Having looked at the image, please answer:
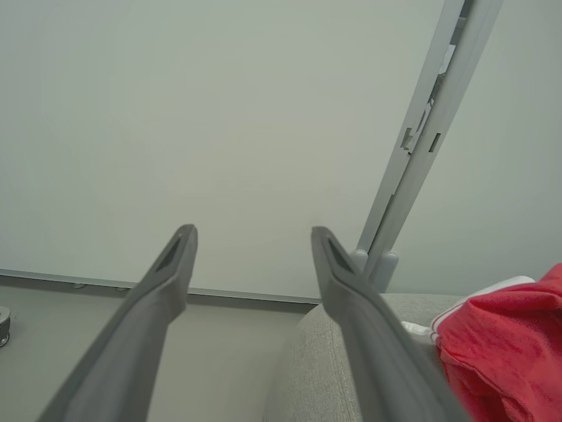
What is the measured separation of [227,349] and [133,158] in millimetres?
459

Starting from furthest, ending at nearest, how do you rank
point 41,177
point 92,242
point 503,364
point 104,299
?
1. point 104,299
2. point 92,242
3. point 41,177
4. point 503,364

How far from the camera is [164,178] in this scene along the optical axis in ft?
1.73

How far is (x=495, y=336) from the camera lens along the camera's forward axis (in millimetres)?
196

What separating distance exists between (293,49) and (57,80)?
38.8cm

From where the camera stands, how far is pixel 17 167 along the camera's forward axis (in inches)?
18.93

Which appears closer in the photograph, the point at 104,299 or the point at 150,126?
the point at 150,126

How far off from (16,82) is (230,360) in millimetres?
667

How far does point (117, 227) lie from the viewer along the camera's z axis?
56.8 centimetres

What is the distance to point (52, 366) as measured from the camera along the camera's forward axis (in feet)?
1.69

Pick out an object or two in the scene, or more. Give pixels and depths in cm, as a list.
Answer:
- seat (314,374): 31.0 cm

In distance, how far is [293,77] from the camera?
46.9 centimetres

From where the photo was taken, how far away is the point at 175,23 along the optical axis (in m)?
0.41

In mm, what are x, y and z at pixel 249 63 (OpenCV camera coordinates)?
(-50, -235, 449)

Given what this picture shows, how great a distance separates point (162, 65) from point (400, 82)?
1.279 feet

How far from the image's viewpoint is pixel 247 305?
2.481 feet

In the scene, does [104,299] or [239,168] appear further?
[104,299]

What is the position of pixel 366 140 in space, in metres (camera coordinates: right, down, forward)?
(0.152, -0.127, 0.538)
